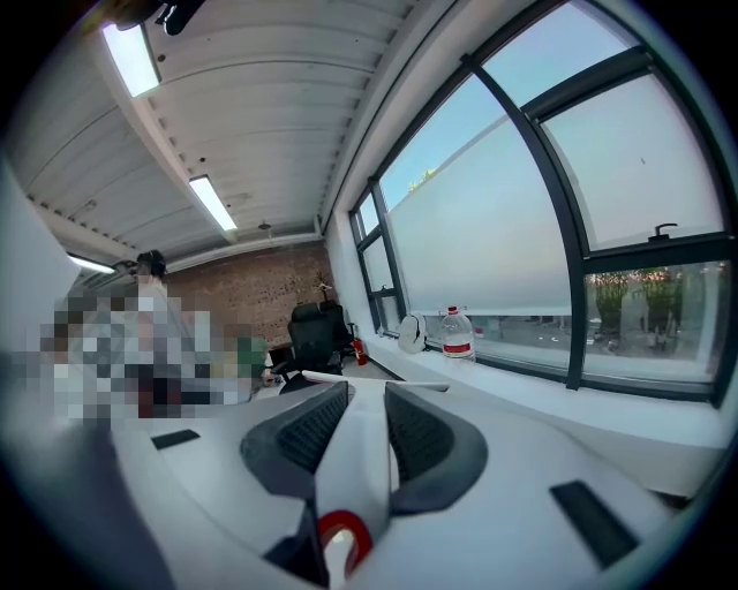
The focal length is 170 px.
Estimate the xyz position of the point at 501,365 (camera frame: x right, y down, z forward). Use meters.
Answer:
(0.971, 0.480, 1.035)

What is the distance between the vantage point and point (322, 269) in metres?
3.669

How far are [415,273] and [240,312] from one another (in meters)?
3.277

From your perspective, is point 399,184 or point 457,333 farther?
point 399,184

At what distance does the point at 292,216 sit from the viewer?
2939 mm

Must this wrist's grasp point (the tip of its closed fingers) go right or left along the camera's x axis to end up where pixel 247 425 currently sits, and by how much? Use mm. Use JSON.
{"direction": "left", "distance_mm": 38}

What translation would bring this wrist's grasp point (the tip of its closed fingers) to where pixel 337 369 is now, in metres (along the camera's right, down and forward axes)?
(-0.258, 0.573, 1.382)

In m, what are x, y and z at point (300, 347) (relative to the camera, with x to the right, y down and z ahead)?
(-0.695, 0.502, 1.726)

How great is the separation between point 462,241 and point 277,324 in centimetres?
340.1

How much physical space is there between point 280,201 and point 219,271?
195.6 centimetres

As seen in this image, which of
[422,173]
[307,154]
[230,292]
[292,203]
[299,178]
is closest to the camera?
[422,173]

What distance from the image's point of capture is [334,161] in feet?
6.203

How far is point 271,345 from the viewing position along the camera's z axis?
3.192 meters

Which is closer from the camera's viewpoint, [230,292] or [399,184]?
[399,184]

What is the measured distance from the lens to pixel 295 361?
5.573 feet

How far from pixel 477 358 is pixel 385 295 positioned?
58.73 inches

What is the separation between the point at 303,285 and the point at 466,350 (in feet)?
10.465

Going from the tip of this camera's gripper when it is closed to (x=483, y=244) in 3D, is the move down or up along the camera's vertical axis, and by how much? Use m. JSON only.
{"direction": "up", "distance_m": 0.436}

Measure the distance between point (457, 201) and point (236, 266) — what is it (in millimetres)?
3796

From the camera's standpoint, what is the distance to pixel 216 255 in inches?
105.20

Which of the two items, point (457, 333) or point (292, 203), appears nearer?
point (457, 333)

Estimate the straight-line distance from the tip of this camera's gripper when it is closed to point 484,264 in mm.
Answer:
1333

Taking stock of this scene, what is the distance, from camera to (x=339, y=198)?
8.227 ft

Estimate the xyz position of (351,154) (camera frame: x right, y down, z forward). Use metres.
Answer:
(-0.179, -1.653, 1.650)

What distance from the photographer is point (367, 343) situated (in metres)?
2.713

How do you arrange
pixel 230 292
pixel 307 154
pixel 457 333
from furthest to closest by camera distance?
pixel 230 292, pixel 307 154, pixel 457 333

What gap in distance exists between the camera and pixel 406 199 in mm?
1660
